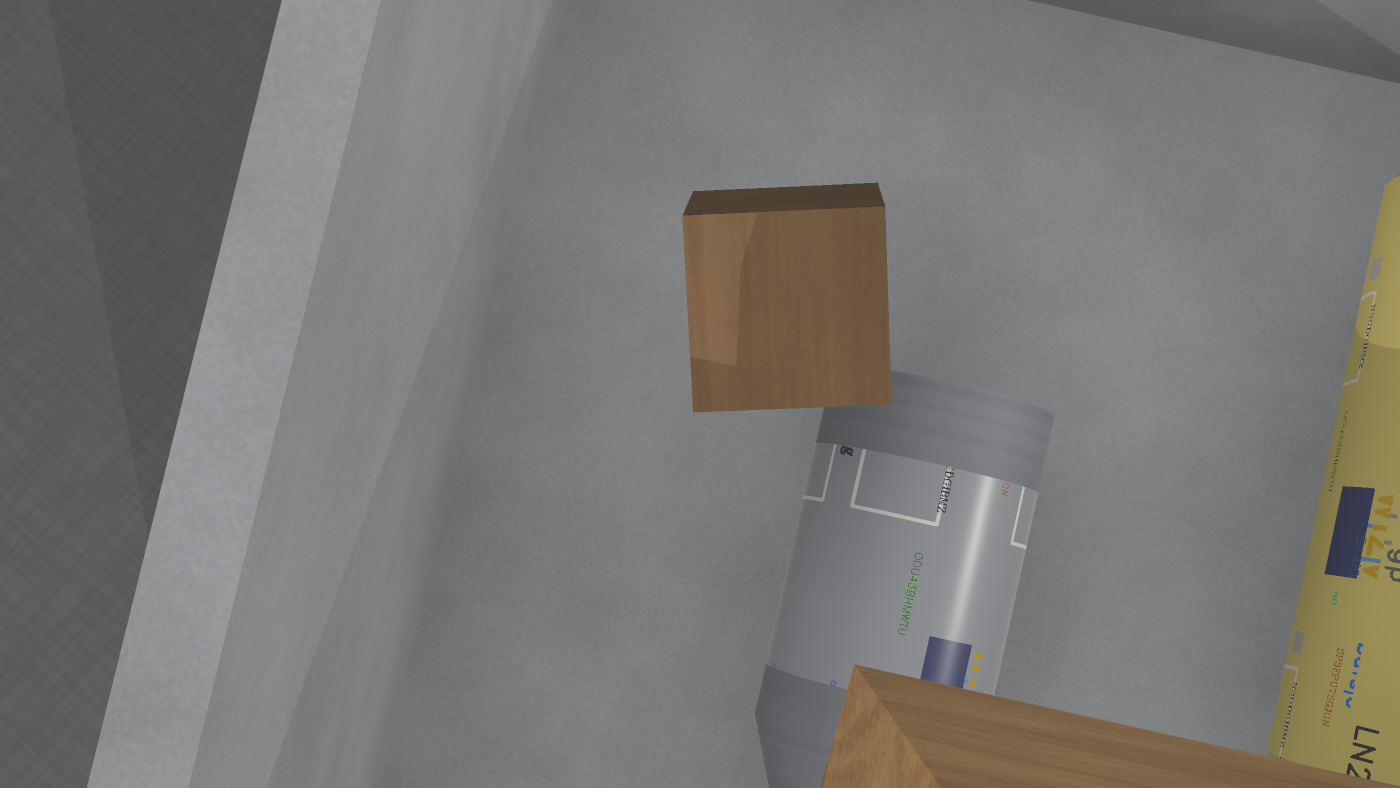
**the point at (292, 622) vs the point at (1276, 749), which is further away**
the point at (1276, 749)

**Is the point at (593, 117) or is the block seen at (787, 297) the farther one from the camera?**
the point at (593, 117)

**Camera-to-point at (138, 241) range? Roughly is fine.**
approximately 40 centimeters

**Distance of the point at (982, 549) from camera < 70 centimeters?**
yes

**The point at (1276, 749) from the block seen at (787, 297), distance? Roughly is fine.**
approximately 12 centimeters

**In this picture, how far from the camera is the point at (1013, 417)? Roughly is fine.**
approximately 36 centimeters

